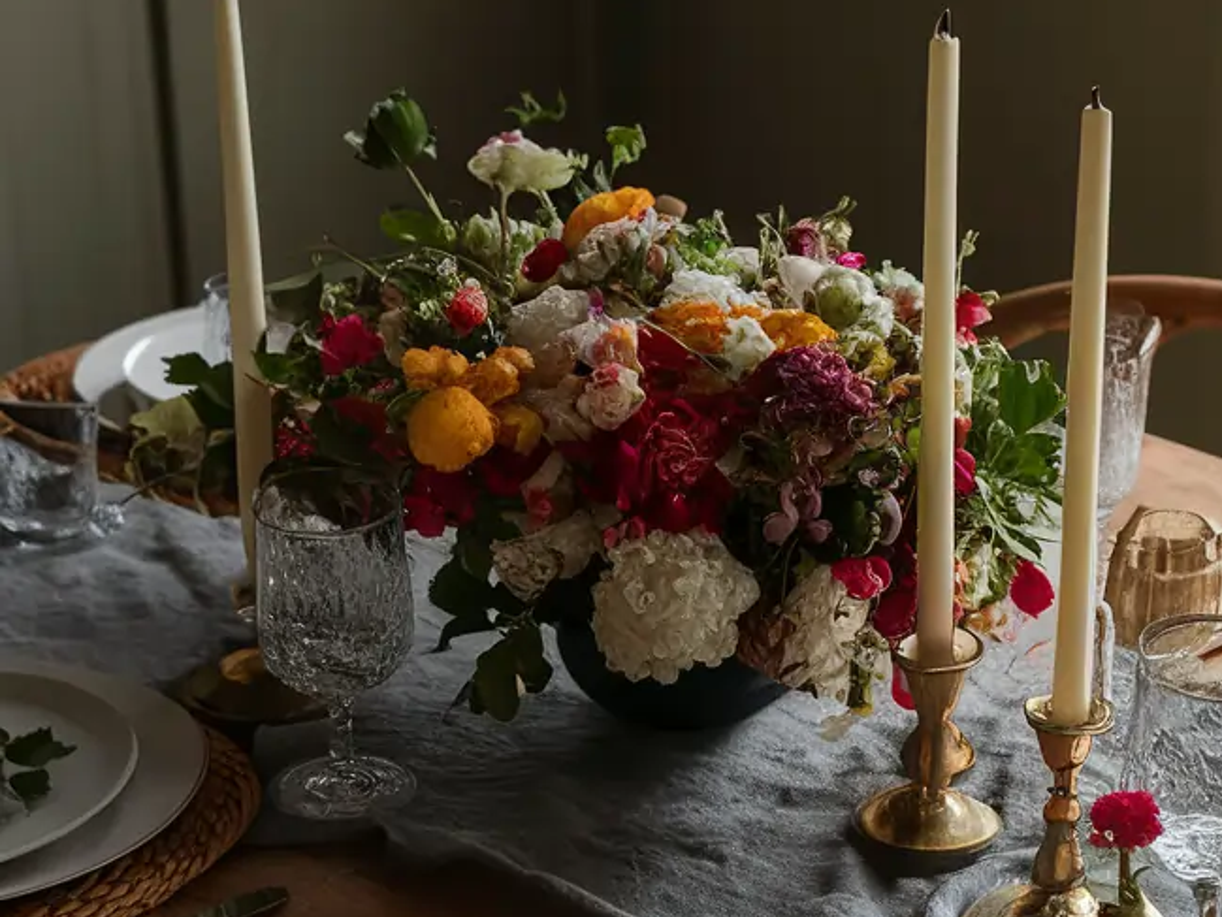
Q1. How far away from the viewer does the point at 548,882 sit?
A1. 6.0 ft

Q2. I need the actual distance from the textured drinking glass at 1202,804 to the cream taper candle at 936,349, not the on-screen one.
A2. 0.8 ft

Q3. Depth to the textured drinking glass at 1202,804, please.
A3. 5.9 ft

